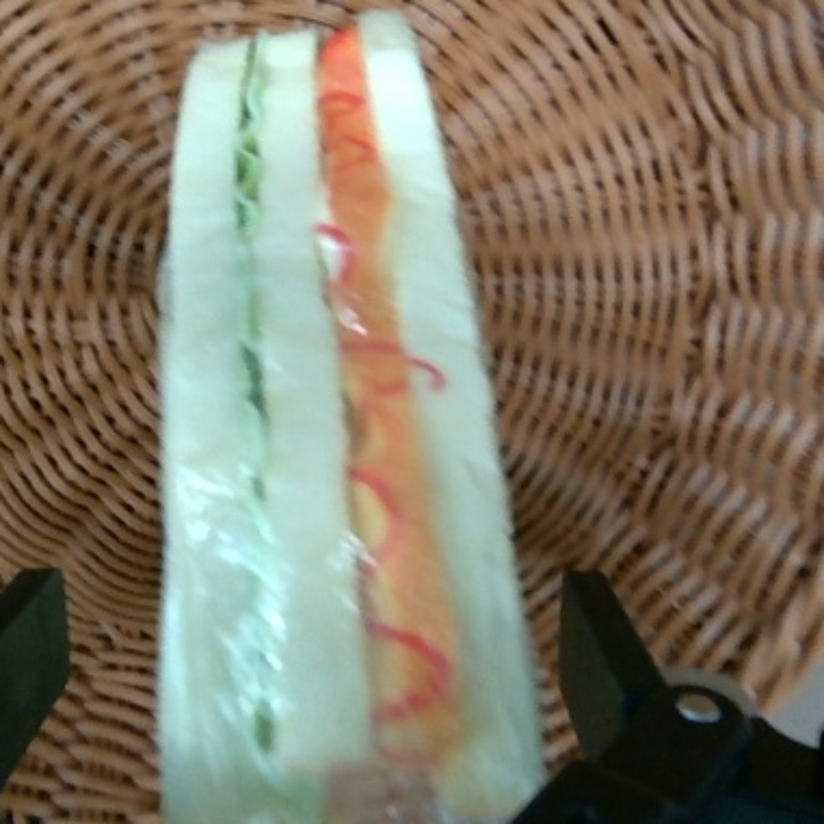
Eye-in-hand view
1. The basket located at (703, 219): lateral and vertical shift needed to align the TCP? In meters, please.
right by 0.089, up by 0.068
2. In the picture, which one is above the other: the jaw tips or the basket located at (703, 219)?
the basket located at (703, 219)
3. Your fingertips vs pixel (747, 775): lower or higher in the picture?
higher
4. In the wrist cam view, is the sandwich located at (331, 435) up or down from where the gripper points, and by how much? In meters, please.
up by 0.041
